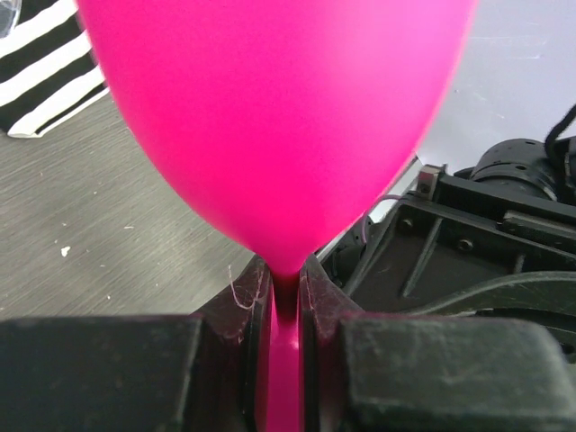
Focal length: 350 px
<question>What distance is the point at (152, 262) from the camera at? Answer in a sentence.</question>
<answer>In camera coordinates, the point at (152, 262) has a depth of 39.5 cm.</answer>
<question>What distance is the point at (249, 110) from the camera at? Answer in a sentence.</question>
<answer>In camera coordinates, the point at (249, 110) has a depth of 6.2 cm.</answer>
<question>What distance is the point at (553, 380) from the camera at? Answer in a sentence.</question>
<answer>In camera coordinates, the point at (553, 380) has a depth of 3.1 cm.</answer>
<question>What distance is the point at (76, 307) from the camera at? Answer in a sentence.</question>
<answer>In camera coordinates, the point at (76, 307) has a depth of 34.7 cm.</answer>
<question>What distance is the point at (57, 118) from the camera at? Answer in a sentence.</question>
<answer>In camera coordinates, the point at (57, 118) has a depth of 36.7 cm.</answer>
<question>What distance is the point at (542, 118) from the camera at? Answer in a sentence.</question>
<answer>In camera coordinates, the point at (542, 118) has a depth of 53.0 cm.</answer>
